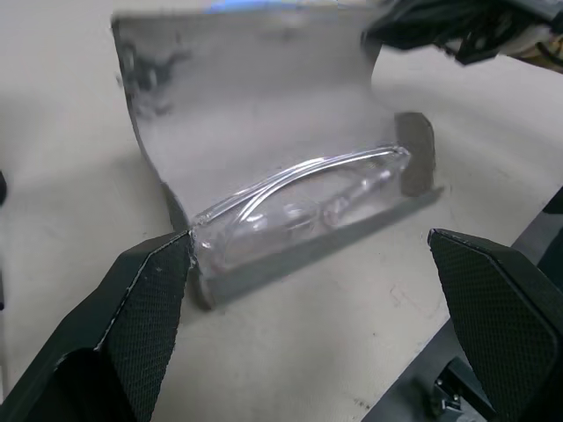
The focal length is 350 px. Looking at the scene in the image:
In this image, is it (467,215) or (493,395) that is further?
(467,215)

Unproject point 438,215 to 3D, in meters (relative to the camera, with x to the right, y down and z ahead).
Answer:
(0.099, 0.003, 0.223)

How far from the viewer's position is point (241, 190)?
0.642ft

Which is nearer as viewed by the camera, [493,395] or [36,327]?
[493,395]

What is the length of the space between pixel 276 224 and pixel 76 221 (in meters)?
0.104

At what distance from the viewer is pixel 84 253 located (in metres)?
0.164

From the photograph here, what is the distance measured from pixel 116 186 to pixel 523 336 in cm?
19.8

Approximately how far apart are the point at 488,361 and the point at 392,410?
0.250ft

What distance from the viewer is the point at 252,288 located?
16.3cm

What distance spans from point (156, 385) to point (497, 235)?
220 mm

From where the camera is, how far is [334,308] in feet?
0.532

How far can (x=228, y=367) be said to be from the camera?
13.5 centimetres

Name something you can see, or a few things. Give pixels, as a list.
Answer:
- glasses [308, 199]

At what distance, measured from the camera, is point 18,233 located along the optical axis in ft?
0.548

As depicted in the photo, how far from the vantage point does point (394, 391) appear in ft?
0.454

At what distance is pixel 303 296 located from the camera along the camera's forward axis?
16.4 centimetres

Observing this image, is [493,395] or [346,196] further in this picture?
[346,196]

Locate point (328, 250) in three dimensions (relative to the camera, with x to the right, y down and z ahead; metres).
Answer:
(0.024, 0.021, 0.187)
